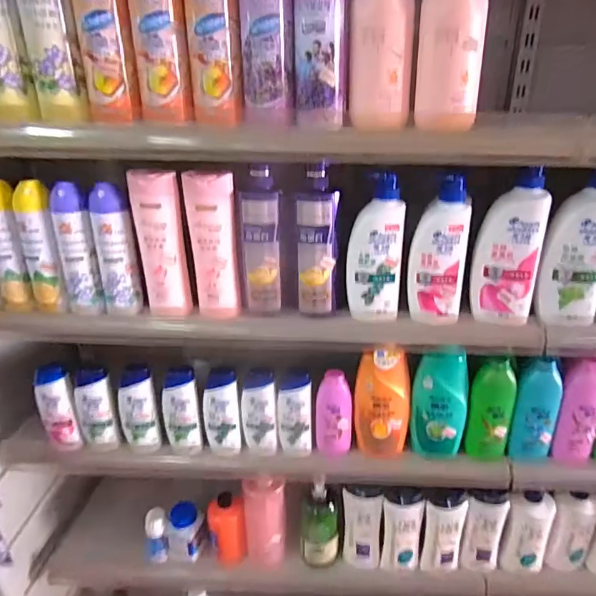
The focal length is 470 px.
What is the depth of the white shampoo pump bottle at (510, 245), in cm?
67.3
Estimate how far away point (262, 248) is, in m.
0.66
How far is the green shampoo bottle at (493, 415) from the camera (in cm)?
78.7
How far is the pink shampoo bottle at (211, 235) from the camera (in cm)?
68.0
